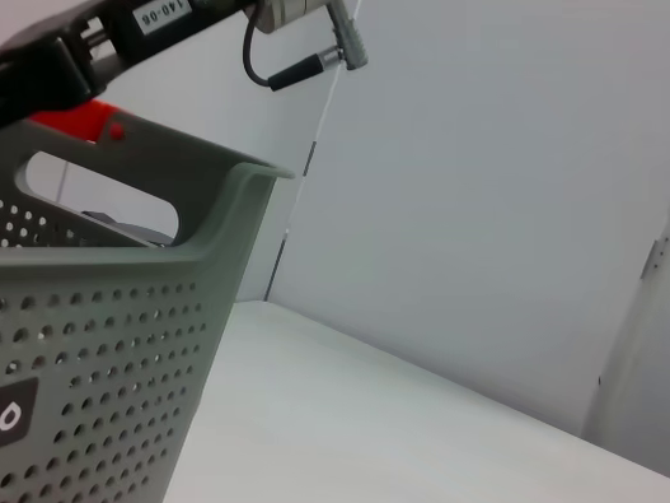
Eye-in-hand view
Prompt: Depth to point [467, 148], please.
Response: 88.5 centimeters

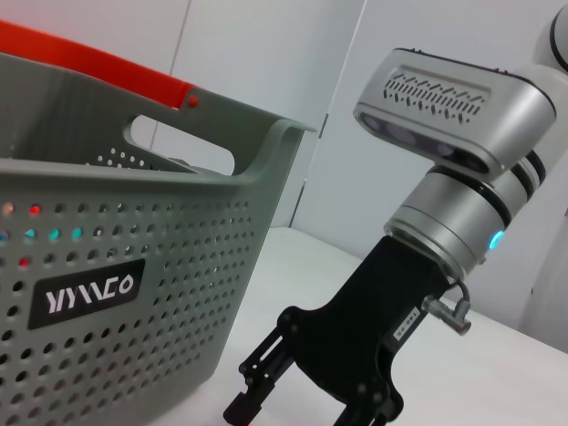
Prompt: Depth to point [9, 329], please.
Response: 20.9 centimeters

